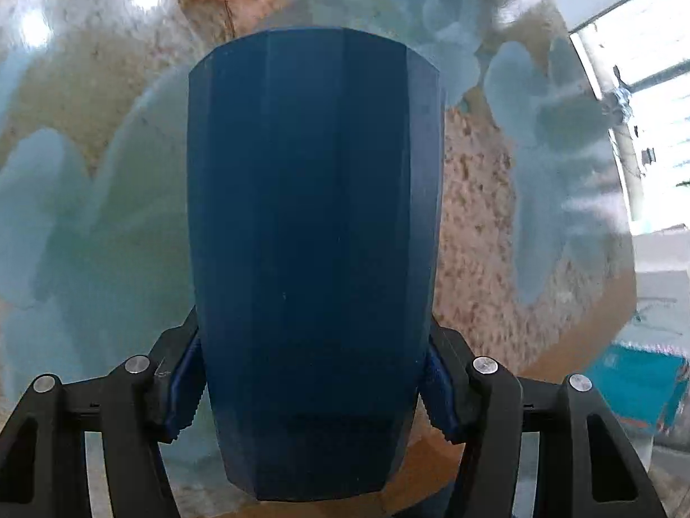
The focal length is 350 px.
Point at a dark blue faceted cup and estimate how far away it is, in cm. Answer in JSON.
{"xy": [315, 229], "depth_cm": 6.3}
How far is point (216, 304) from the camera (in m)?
0.069
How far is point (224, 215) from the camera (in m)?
0.066
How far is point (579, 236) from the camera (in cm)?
21.1
